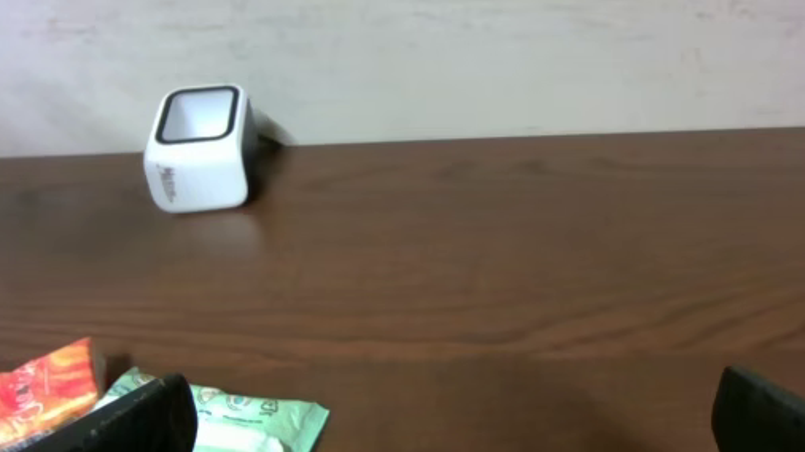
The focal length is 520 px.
Input: Would the teal packet near x=258, y=432 get closer to the centre if the camera's view shifted right?
Output: no
Input: Taking x as the pixel column, increasing rightward, which object would argmin over x return: the teal packet near x=258, y=432 or the orange packet near x=3, y=408?
Output: the orange packet
